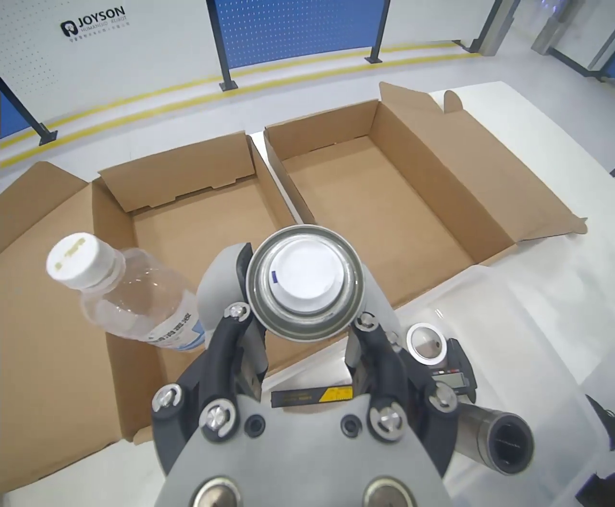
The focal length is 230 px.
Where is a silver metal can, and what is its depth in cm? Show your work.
Pixel: (304, 280)
Edge pixels: (246, 283), (364, 283)
Span in the image = 364 − 246 = 118 px
True span ≈ 5.1 cm
Distance = focal length × true span / span in the image = 230 × 5.1 / 118 = 9.9 cm
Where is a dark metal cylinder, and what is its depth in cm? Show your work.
Pixel: (496, 439)
Edge pixels: (487, 467), (500, 411)
Span in the image = √((500 − 487)² + (467 − 411)²) = 57 px
True span ≈ 4.8 cm
Distance = focal length × true span / span in the image = 230 × 4.8 / 57 = 19.4 cm
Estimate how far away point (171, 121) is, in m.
1.656
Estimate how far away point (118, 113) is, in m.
1.686
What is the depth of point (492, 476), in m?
0.221
